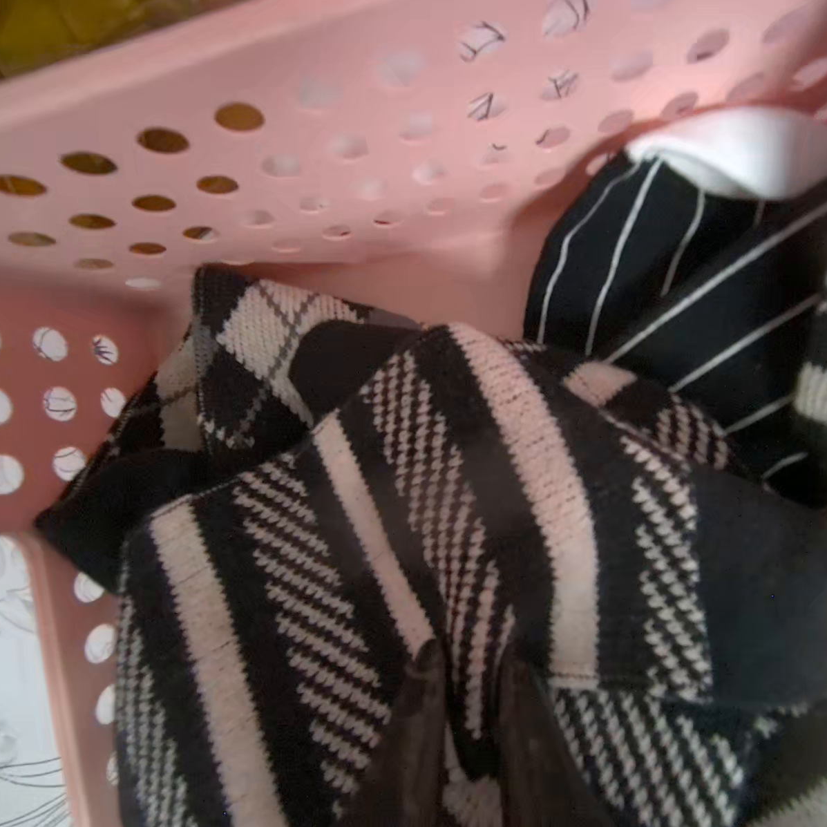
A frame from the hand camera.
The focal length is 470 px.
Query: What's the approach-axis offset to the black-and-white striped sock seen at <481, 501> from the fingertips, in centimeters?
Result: 0.8 cm
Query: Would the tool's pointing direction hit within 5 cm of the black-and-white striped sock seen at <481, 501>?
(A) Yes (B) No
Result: A
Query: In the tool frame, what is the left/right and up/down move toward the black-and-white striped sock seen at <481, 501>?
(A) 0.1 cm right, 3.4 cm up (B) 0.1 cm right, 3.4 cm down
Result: A
